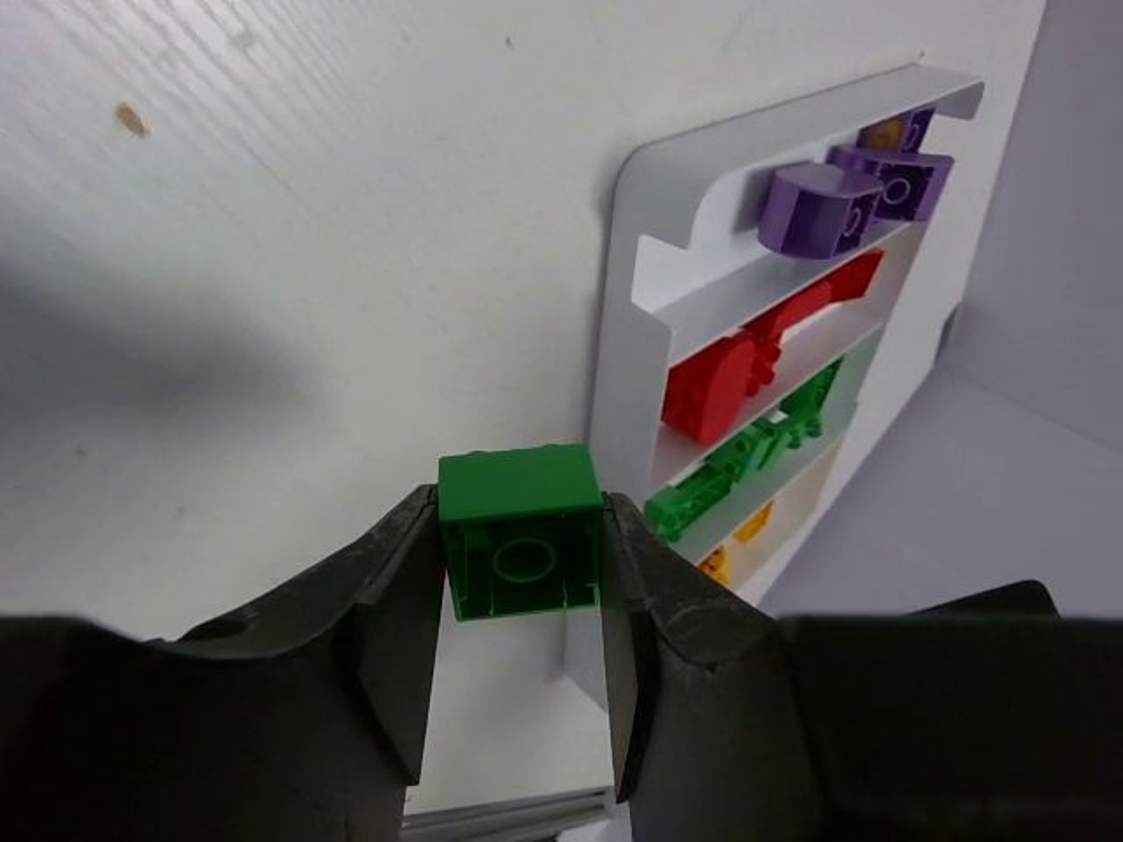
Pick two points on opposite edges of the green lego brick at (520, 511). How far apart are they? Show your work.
Real span ~ 3.6 cm
Edge pixels: (514, 449), (531, 613)
Span in pixels = sqrt((531 - 514)**2 + (613 - 449)**2) = 165 px
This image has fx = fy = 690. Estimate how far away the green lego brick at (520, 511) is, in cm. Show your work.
Depth = focal length * real span / span in pixels = 690 * 3.6 / 165 = 15.1 cm
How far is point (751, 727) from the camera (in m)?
0.047
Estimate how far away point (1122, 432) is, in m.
0.815
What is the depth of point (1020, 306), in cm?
75.4
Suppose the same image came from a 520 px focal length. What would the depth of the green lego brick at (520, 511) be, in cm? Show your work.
Depth = focal length * real span / span in pixels = 520 * 3.6 / 165 = 11.3 cm
